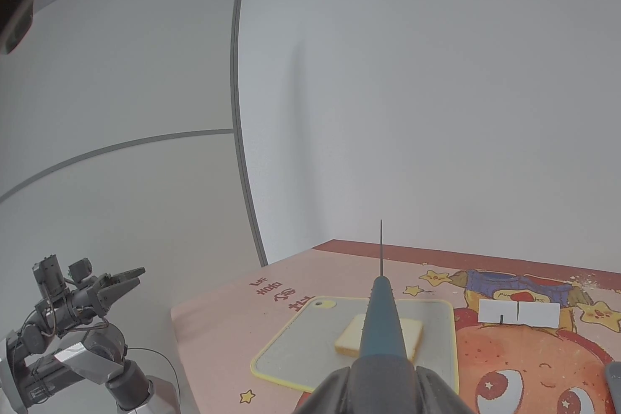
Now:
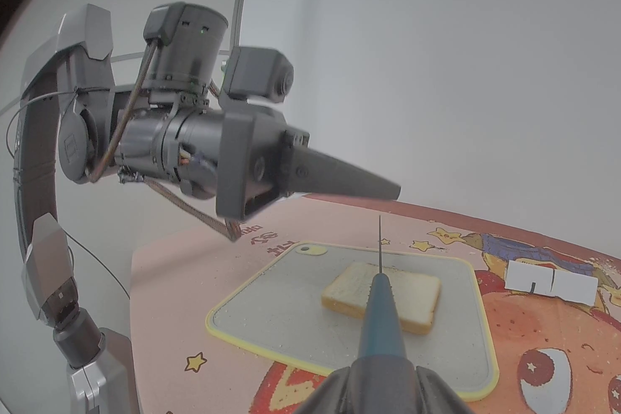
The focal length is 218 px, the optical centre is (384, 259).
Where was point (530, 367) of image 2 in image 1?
[488, 385]
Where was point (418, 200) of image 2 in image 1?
[413, 244]
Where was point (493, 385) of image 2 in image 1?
hidden
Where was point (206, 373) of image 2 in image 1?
[256, 404]
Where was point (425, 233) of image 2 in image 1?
[417, 277]
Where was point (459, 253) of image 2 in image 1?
[443, 294]
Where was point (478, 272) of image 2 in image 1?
[456, 310]
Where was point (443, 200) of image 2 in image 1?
[434, 241]
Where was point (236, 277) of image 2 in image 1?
[268, 331]
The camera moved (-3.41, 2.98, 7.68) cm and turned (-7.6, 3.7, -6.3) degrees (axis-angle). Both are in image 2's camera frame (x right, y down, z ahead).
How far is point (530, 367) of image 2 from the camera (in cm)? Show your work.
In image 1: (488, 385)
Lens distortion: too large to triangulate
Estimated depth: about 14.2 cm
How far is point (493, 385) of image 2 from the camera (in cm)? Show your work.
In image 1: hidden, so can't triangulate
Estimated depth: about 12.9 cm
